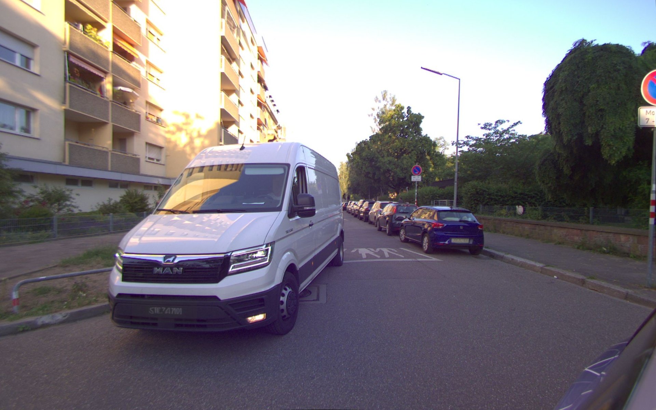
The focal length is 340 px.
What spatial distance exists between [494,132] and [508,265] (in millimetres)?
12829

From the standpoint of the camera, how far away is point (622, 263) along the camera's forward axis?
765 cm

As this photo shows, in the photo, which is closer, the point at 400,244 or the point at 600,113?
the point at 600,113

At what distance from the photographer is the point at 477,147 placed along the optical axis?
22745mm

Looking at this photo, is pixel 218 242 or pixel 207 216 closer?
pixel 218 242

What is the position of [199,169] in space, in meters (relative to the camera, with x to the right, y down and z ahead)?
(-1.85, -0.45, 5.06)

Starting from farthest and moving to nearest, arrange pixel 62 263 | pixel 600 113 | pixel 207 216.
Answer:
pixel 600 113 → pixel 62 263 → pixel 207 216

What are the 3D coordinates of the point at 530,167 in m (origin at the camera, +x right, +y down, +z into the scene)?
(11.85, -1.88, 19.46)

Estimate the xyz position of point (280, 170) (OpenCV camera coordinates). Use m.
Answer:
(-0.60, -0.41, 4.71)

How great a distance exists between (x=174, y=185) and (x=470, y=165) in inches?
1076

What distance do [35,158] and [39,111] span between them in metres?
2.07

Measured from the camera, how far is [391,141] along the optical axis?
41627mm

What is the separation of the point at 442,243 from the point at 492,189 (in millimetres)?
10779

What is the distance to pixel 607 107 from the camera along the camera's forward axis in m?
8.25

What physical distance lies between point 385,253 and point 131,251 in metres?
7.61

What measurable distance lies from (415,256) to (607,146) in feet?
17.3

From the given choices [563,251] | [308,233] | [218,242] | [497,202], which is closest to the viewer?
[218,242]

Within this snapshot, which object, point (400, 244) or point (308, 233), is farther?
point (400, 244)

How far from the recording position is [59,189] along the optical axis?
1392 cm

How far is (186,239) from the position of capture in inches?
138

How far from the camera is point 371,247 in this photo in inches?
438

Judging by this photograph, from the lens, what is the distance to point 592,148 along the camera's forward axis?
11.5 metres

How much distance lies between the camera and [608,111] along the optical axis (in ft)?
27.0
